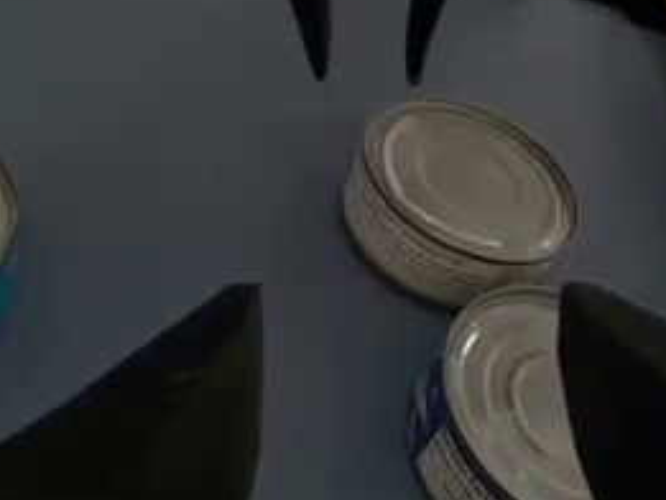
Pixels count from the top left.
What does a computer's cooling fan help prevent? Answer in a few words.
Overheating
Let me know the depth of point (312,161). (Unit: metres)
0.330 meters
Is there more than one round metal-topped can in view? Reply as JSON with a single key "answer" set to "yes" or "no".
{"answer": "yes"}
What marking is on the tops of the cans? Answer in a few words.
Circular ridges
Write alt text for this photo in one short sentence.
Short round cans sit on a dark grey surface between dark gripper parts in dim light.
